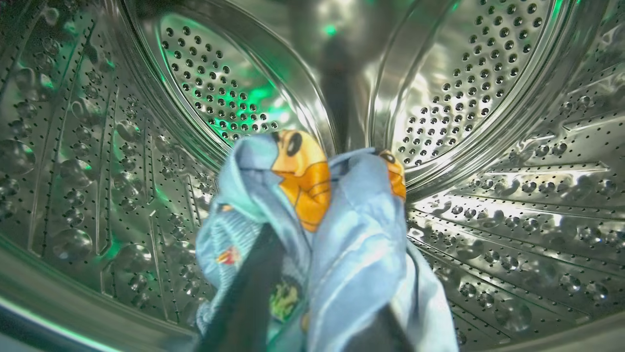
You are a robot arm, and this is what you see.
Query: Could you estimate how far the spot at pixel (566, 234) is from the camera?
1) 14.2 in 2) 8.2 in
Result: 2) 8.2 in
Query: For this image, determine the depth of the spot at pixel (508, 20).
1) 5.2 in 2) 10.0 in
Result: 2) 10.0 in
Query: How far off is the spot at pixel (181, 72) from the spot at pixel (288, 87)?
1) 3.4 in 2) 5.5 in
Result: 2) 5.5 in
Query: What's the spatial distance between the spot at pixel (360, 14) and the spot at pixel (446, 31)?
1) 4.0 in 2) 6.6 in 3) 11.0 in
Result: 1) 4.0 in
